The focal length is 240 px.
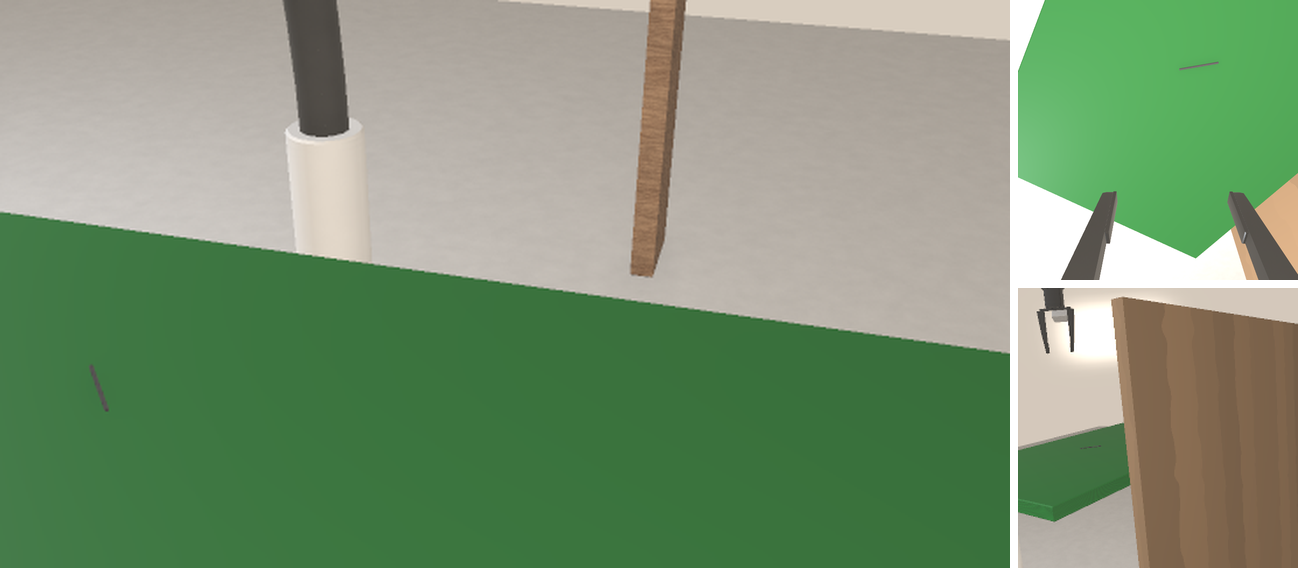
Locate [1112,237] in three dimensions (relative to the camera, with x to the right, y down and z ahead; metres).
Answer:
(-0.351, 0.746, 1.853)

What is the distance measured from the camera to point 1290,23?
1.200 ft

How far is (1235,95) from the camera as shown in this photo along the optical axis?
0.422 meters

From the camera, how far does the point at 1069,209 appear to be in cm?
171.6

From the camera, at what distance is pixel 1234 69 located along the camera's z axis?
401 millimetres

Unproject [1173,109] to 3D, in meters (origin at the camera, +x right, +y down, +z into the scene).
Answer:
(0.028, -0.055, 0.437)

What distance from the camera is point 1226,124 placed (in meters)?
0.450

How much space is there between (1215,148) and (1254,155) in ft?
0.263

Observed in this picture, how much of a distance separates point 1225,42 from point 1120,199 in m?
0.382

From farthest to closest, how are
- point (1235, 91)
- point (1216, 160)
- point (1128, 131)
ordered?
point (1216, 160) → point (1128, 131) → point (1235, 91)

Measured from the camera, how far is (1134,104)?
433mm

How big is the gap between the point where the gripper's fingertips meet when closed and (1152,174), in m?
0.368

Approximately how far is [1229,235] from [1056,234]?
1.316 meters

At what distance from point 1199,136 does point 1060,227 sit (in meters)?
1.700

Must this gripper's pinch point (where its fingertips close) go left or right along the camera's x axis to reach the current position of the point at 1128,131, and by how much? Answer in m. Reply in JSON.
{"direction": "left", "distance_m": 0.064}

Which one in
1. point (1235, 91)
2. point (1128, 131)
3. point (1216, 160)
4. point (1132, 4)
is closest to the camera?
point (1132, 4)

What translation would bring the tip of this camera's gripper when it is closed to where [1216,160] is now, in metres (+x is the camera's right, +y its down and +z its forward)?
(0.110, 0.008, 0.346)

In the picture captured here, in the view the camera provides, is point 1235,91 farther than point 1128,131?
No

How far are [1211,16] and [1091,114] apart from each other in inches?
10.14

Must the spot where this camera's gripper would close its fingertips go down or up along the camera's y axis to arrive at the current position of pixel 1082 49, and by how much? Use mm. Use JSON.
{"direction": "up", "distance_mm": 178}

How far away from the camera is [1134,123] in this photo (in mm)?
451

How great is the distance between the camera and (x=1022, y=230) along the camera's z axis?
1.825m

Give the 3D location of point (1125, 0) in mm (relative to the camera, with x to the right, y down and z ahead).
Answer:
(-47, -204, 353)

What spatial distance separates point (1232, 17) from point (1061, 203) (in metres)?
1.662

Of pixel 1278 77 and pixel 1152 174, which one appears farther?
pixel 1152 174

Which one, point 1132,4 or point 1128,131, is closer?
point 1132,4

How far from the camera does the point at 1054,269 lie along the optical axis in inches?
81.06
